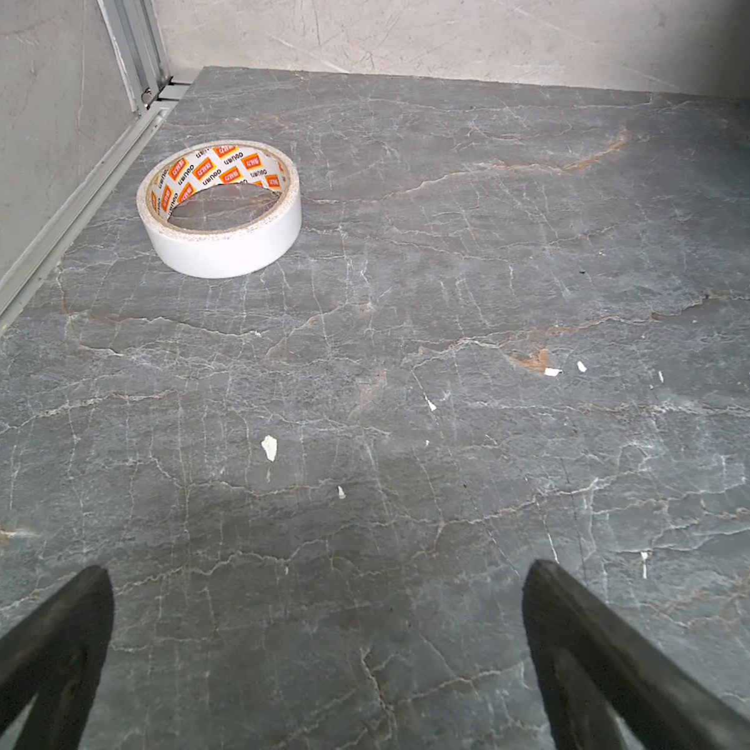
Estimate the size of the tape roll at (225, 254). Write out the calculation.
Real size ≈ 9.1 cm
Opposite edges: (140, 214), (300, 204)
Size in pixels = √((300 - 140)² + (214 - 204)²) = 160 px
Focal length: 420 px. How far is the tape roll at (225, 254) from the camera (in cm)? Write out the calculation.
Distance = focal length × real size / size in pixels = 420 × 9.1 / 160 = 23.9 cm
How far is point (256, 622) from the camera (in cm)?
14.3
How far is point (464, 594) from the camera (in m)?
0.145
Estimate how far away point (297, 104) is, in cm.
36.4
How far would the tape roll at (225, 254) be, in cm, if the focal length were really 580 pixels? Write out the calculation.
Distance = focal length × real size / size in pixels = 580 × 9.1 / 160 = 33.0 cm
